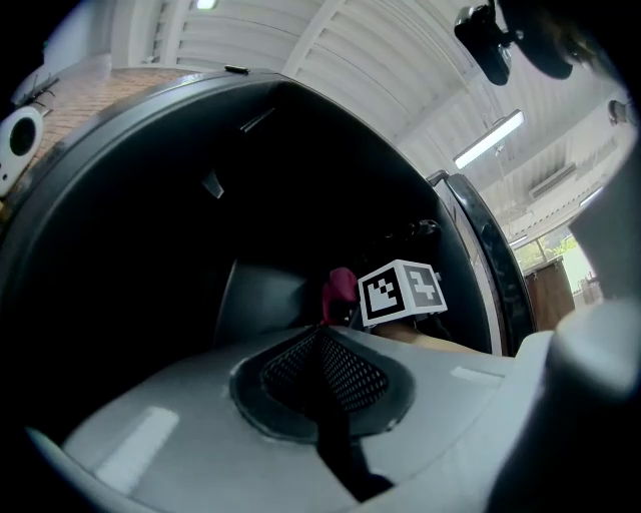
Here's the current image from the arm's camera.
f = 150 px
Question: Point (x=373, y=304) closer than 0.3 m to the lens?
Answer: Yes

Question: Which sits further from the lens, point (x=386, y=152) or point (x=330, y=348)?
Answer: point (x=386, y=152)

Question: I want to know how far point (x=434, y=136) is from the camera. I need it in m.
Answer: 1.204

